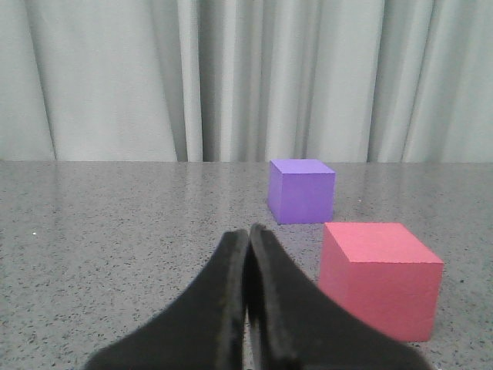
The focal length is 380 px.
If the picture were mirrored horizontally, on which side of the pink-red cube at (380, 274) would the purple cube at (302, 184) show up, left or right? Right
In the camera's view, should the gripper head right or left to get from the pink-red cube at (380, 274) to the purple cube at (302, 184)? Left
If the gripper traveled in a straight line from the camera to each object, which trip would be longer, the pink-red cube at (380, 274) or the purple cube at (302, 184)? The purple cube
If someone wrongly assumed the purple cube at (302, 184) and the pink-red cube at (380, 274) were equally far from the camera, would they overestimate or underestimate how big the pink-red cube at (380, 274) is compared with the purple cube at (302, 184)? Overestimate
